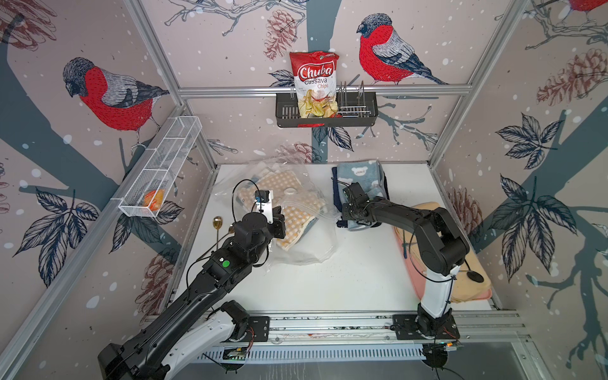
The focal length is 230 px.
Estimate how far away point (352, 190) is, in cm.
78.6
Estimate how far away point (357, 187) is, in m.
0.796
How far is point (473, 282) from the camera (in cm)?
81.8
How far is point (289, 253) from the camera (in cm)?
88.8
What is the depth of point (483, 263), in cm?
92.1
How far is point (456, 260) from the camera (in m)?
0.531
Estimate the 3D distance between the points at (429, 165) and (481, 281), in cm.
62.0
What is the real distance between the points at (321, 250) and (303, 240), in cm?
8.3
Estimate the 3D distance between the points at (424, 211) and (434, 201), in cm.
58.7
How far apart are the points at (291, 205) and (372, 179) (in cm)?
48.9
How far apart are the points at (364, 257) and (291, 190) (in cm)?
39.7
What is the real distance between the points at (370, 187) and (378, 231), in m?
0.206
